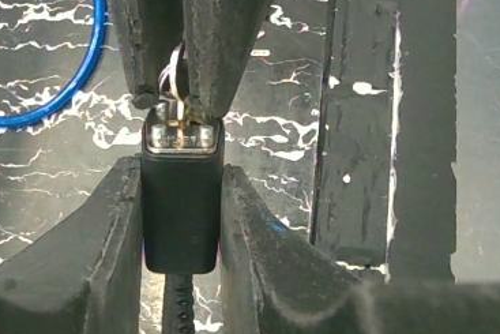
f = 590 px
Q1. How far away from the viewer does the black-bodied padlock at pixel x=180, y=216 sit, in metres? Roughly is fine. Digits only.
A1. 0.13

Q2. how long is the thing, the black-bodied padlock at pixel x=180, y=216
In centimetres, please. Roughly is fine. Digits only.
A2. 3

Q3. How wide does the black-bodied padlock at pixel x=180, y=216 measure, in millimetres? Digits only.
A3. 17

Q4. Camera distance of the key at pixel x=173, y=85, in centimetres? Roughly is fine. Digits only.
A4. 13

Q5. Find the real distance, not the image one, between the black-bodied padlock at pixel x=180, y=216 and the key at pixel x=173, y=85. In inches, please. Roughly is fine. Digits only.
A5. 1

